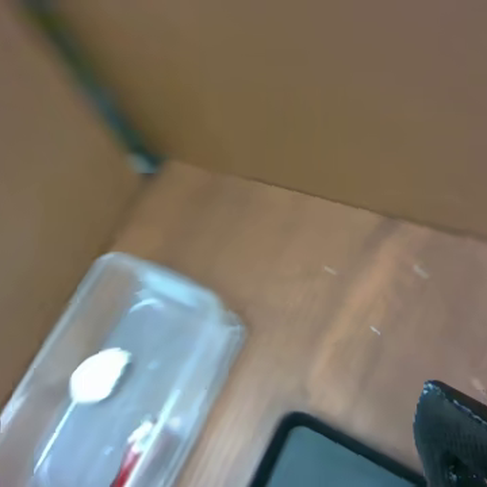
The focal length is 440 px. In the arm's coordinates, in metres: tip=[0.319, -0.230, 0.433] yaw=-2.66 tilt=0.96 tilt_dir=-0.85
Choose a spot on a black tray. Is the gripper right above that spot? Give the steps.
Black tray: pixel (332, 461)
Going straight down, the gripper lands at: (337, 463)
Gap right in the image ~ -0.005 m
Gap up in the image ~ 0.001 m
Image right, in the arm's axes = (cos(yaw), sin(yaw)) = (cos(-2.66), sin(-2.66)) = (-0.886, -0.463)
Image up, in the arm's axes = (-sin(yaw), cos(yaw)) = (0.463, -0.886)
Move = gap right * image right + gap up * image up = -0.005 * (-0.886, -0.463) + 0.001 * (0.463, -0.886) = (0.005, 0.001) m
New position = tip + move = (0.319, -0.230) + (0.005, 0.001) = (0.324, -0.229) m
Length of the move = sqrt(0.005**2 + 0.001**2) = 0.005 m
Lined up (within 0.02 m)? 0.005 < 0.02, so yes
